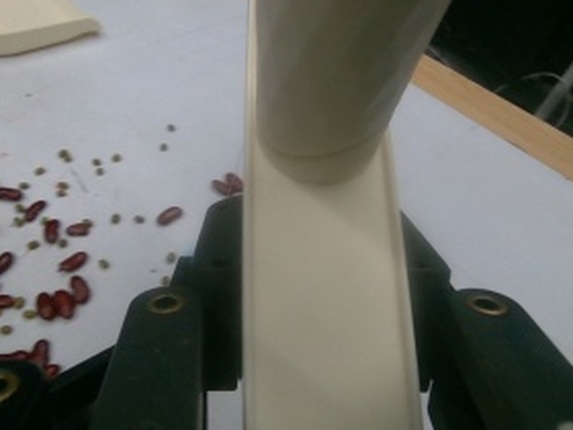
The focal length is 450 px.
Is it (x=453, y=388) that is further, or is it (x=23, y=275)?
(x=23, y=275)

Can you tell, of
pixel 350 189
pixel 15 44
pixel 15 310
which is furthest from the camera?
pixel 15 44

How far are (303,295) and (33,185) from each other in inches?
9.50

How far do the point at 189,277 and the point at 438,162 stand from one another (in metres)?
0.297

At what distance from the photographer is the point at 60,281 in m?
0.222

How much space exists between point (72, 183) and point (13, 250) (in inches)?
2.20

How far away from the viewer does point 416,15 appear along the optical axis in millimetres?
62

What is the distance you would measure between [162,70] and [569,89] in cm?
149.3

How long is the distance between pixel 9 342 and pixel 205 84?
0.775ft

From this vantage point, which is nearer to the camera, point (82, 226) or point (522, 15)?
point (82, 226)

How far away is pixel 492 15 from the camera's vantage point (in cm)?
158.6

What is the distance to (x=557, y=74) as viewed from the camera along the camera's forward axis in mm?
1480

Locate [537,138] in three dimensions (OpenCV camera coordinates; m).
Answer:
(0.226, -0.069, 0.413)

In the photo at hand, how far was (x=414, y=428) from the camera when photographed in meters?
0.068

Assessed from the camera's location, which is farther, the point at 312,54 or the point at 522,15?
the point at 522,15

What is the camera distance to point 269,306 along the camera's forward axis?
0.250 ft

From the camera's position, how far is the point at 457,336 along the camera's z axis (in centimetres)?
6.8

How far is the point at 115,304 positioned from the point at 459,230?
218 mm

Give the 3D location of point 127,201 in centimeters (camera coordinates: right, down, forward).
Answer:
(-9.6, -0.8, 26.5)

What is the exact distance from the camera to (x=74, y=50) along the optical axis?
35.7 centimetres

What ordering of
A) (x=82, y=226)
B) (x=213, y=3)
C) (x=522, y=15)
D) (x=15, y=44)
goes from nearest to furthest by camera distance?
(x=82, y=226) < (x=15, y=44) < (x=213, y=3) < (x=522, y=15)

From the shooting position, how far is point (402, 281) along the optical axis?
7.9 centimetres

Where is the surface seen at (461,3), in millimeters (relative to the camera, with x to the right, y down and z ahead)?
(638, -776, 1663)
